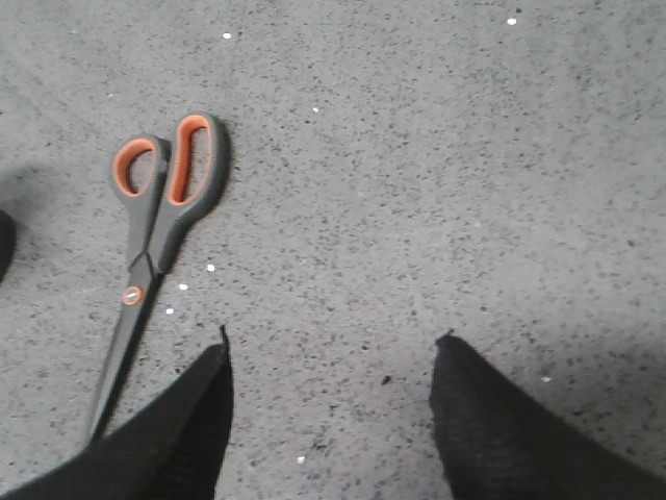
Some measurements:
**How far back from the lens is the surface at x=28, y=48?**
430mm

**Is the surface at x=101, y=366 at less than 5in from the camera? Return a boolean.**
False

